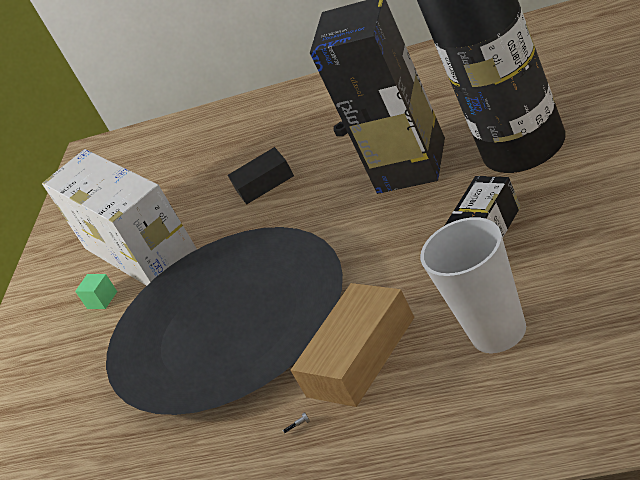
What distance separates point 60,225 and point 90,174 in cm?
17.0

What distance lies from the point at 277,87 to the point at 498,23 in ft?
1.54

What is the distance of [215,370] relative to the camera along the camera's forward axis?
1309 mm

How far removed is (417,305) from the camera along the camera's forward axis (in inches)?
50.02

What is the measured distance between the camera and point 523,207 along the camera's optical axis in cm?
131.7

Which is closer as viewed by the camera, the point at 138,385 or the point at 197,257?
the point at 138,385

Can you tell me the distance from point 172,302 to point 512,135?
15.20 inches

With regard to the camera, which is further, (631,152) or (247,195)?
(247,195)

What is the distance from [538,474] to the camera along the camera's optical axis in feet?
3.49

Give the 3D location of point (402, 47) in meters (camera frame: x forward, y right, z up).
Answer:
(1.376, 0.083, 0.193)

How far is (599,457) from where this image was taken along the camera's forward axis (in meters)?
1.05

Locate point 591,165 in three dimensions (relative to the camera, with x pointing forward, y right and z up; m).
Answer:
(1.325, 0.262, 0.072)

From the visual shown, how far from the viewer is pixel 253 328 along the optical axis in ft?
4.38

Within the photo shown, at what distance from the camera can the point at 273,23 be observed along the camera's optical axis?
1782mm

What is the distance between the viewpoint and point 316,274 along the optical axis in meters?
1.35

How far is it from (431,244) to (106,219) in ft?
1.30

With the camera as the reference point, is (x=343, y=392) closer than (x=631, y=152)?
Yes
